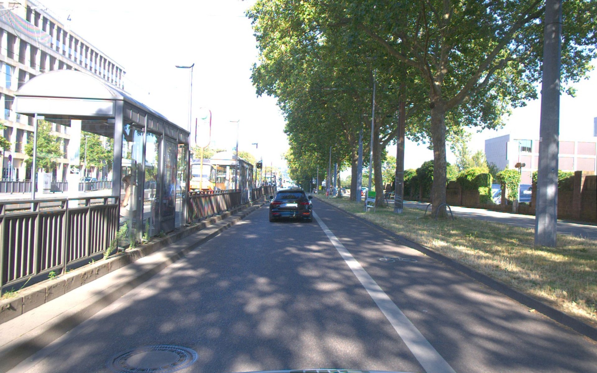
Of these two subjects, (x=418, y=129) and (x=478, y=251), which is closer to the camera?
(x=478, y=251)

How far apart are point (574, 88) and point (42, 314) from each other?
89.6 ft

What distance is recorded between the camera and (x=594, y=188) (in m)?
25.7

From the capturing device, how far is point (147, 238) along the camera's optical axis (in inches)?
397

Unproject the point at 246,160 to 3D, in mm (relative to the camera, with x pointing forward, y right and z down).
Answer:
(35673, -4055, -1582)

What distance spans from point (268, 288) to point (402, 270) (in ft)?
9.43

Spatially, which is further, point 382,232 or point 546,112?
point 382,232

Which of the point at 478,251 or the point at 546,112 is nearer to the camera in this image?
the point at 478,251

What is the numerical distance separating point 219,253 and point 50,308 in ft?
18.7

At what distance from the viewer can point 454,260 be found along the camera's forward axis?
9895mm

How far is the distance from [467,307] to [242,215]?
1810 centimetres

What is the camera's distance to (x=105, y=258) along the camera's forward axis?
26.0 ft

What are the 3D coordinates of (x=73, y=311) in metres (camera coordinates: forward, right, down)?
(5.59, -2.55, 1.36)

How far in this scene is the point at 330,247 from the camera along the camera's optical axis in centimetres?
1257

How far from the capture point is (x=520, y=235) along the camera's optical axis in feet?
50.6

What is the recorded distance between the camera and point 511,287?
730 centimetres

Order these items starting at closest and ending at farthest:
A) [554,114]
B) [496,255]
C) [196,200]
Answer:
1. [496,255]
2. [554,114]
3. [196,200]

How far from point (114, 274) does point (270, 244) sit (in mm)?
5949

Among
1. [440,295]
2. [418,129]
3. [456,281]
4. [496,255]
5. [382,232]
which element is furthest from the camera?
[418,129]

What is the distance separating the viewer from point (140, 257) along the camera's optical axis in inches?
367

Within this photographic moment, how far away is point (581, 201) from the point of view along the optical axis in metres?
26.5

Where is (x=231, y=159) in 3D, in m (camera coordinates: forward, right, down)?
(29.17, -4.20, -1.33)

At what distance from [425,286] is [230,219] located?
13.3 metres
